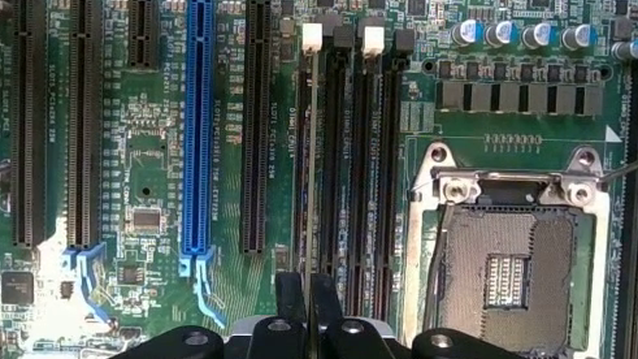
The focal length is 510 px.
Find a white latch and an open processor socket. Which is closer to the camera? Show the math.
White latch: at (312, 37), depth: about 16.9 cm
Open processor socket: at (513, 264), depth: about 19.0 cm
Comparison: 16.9 < 19.0
Answer: white latch
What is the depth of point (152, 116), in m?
0.188
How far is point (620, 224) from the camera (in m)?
0.191
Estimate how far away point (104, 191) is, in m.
0.190
